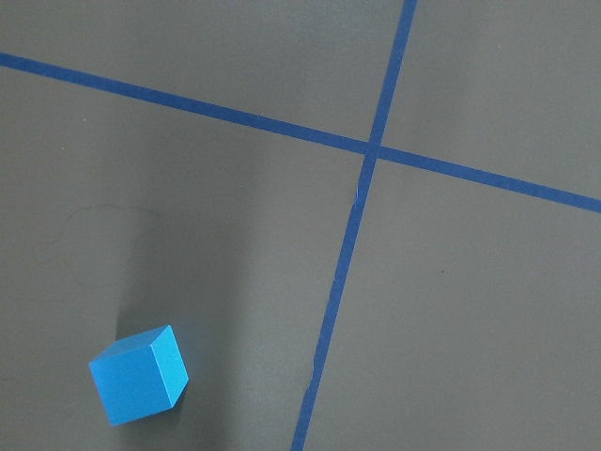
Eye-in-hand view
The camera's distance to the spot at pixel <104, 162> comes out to 34.9 cm.
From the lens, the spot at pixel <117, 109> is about 34.7 cm away.
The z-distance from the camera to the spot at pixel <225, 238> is 35.4 cm.
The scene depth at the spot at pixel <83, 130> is 34.7 cm.
